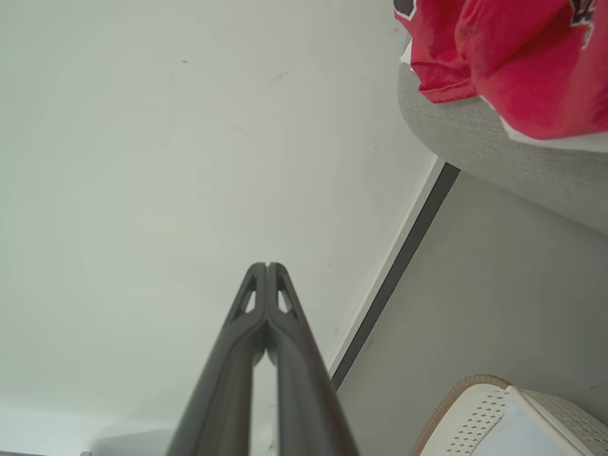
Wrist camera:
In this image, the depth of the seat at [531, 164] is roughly 9.1 in.
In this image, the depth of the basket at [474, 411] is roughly 16.1 in.
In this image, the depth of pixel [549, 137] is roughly 5.5 in.
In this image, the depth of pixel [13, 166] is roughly 20.8 in.
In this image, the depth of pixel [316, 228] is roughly 27.5 in.
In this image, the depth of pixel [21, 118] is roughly 19.8 in.
